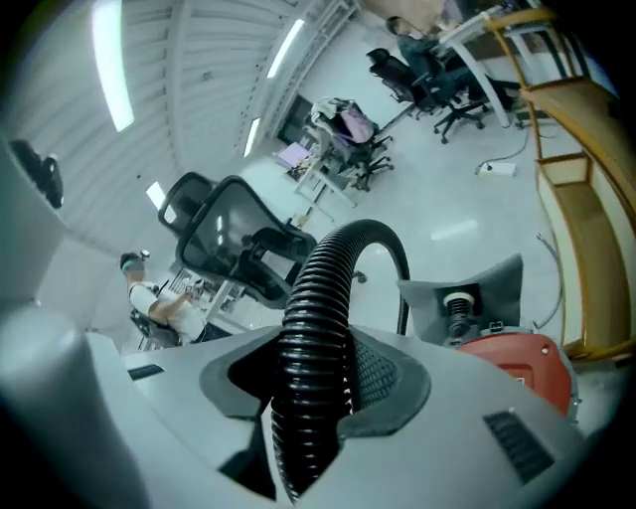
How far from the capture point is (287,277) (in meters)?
0.752

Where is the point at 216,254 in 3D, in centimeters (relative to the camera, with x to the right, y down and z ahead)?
(-47.8, 0.5, 64.6)

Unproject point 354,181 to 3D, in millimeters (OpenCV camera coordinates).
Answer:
(552, -1019, 1977)

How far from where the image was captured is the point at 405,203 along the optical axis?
1093 millimetres

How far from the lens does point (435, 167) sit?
0.963m

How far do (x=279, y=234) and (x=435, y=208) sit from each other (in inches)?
39.37

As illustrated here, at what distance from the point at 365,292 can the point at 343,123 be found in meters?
1.844

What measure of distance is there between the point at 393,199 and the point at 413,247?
675mm

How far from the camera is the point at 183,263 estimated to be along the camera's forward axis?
572 mm

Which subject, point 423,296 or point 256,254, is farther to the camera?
point 256,254

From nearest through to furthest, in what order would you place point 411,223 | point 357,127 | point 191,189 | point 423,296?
1. point 423,296
2. point 191,189
3. point 411,223
4. point 357,127

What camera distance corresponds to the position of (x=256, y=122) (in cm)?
264.8

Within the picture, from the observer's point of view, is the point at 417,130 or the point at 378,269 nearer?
the point at 378,269

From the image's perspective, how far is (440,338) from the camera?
29.6 cm

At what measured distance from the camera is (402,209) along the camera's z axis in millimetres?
1085

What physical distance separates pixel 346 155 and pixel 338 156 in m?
0.108

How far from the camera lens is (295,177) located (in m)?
2.076

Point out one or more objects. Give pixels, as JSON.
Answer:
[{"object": "hose", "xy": [318, 298]}]
